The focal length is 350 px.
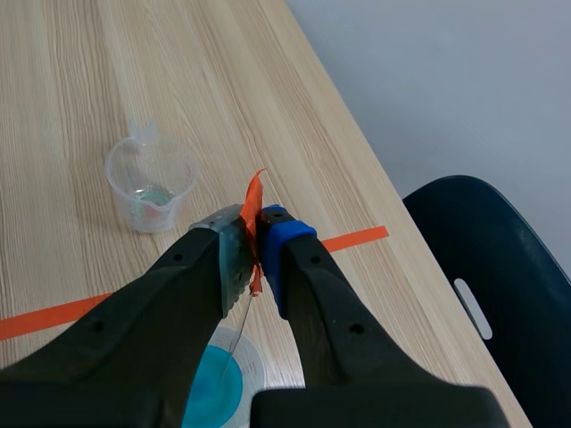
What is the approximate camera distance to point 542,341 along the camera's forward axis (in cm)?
51.5

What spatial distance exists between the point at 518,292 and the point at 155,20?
771 mm

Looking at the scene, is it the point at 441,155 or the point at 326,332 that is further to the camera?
the point at 441,155

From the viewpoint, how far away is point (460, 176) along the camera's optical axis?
0.609 meters

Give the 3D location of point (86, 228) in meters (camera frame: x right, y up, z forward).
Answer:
(-0.240, -0.020, 0.406)

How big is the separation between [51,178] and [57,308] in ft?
0.539

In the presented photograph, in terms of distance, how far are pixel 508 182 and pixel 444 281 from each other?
76.0 centimetres

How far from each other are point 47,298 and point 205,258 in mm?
356

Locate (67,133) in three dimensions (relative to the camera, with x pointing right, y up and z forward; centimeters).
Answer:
(-29.8, 10.5, 46.0)

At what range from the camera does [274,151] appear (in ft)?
1.861

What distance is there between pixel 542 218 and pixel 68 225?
54.73 inches

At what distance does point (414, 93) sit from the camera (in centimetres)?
97.4

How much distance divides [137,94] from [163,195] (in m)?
0.186

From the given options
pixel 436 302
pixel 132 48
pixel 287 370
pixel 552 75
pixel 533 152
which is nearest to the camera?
pixel 287 370

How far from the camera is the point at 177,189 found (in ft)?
1.544

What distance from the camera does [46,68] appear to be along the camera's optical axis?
0.499 m

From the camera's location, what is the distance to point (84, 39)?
548 millimetres

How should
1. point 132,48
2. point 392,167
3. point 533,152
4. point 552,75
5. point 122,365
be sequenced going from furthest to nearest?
point 392,167, point 533,152, point 552,75, point 132,48, point 122,365

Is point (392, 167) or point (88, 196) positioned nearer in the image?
point (88, 196)

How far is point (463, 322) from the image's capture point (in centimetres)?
52.8

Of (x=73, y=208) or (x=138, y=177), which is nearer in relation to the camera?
(x=73, y=208)

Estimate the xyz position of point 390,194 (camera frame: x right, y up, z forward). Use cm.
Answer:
(17.4, 3.0, 61.0)

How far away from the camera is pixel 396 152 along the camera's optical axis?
3.818 ft
